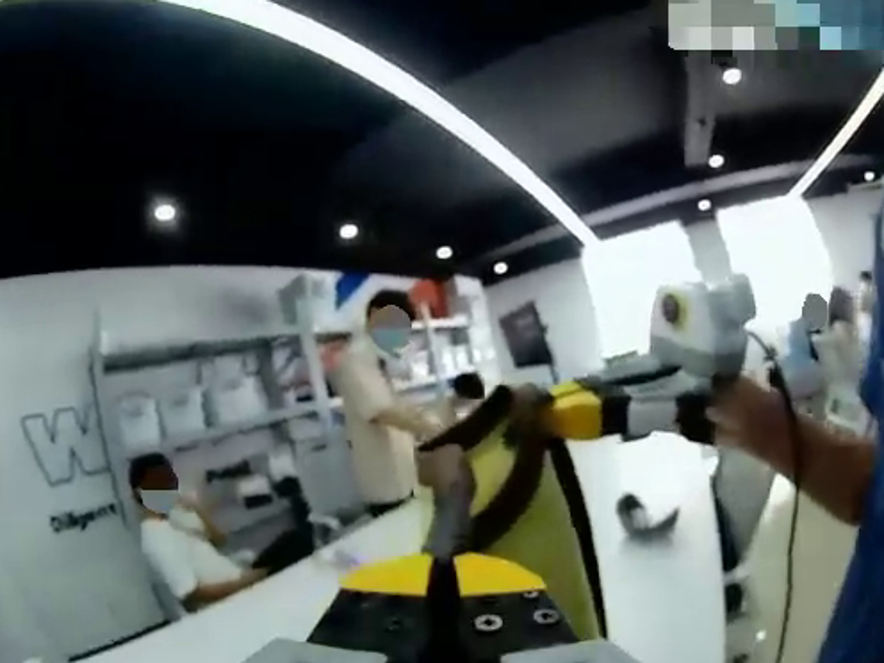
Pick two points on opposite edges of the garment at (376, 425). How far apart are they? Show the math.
Actual span ≈ 73.7 cm
Opposite edges: (356, 336), (394, 499)
Span in the image = sqrt((394 - 356)^2 + (499 - 336)^2) = 167 px
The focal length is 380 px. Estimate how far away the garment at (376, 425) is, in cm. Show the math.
Distance from the camera = focal length * actual span / span in the image = 380 * 73.7 / 167 = 167.7 cm
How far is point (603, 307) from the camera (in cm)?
484.0
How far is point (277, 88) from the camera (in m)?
1.62
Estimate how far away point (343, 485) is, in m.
2.32
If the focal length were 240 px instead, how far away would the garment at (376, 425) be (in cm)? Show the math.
Distance from the camera = focal length * actual span / span in the image = 240 * 73.7 / 167 = 105.9 cm
